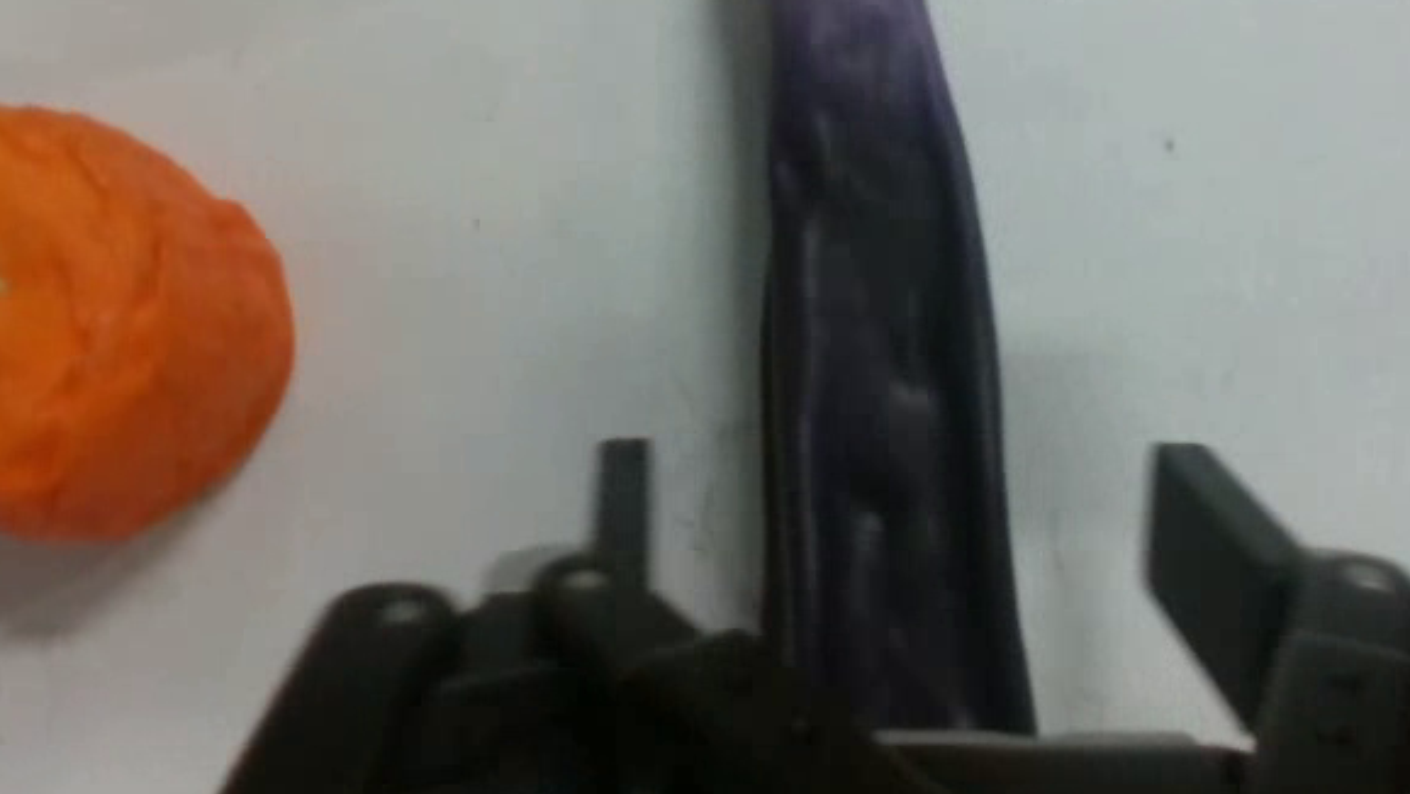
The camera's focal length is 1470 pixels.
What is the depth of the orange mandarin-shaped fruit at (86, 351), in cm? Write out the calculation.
Actual size: about 5.9 cm
Opposite edges: (86, 118), (86, 539)
Size in pixels = 539 - 118 = 421 px
Distance = focal length * actual size / size in pixels = 1470 * 5.9 / 421 = 20.6 cm
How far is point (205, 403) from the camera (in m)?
0.209
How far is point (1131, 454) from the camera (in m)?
0.231
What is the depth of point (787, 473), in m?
0.208
